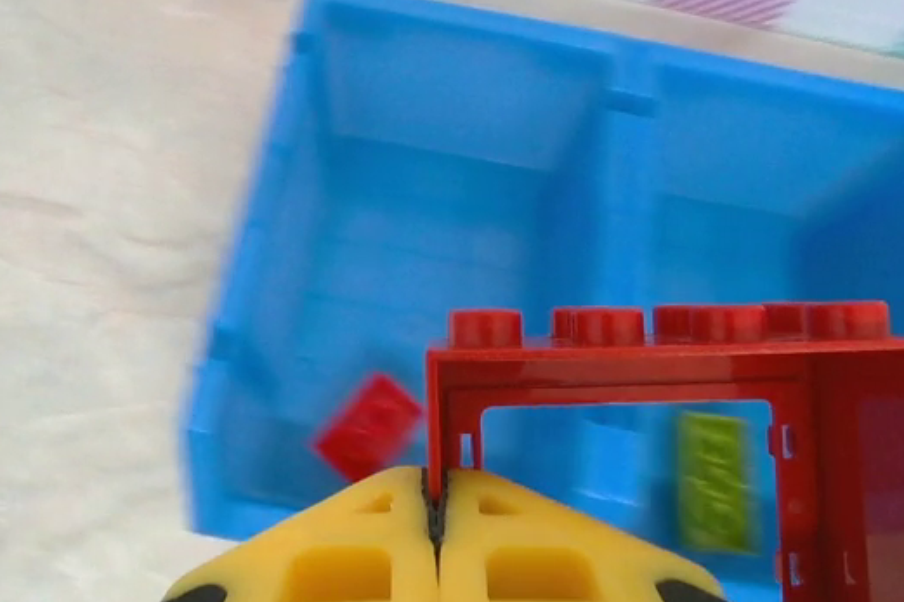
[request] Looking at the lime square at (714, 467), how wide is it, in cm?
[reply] roughly 3.5 centimeters
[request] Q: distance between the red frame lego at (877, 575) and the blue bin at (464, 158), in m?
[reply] roughly 0.321 meters
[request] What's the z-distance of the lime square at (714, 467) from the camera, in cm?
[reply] Its depth is about 33.1 centimeters.
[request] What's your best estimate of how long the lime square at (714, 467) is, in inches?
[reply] around 2.5 inches
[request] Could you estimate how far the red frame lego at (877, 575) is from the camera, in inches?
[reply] 4.1 inches from the camera.
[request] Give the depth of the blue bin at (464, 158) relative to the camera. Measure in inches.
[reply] It's roughly 15.8 inches from the lens.
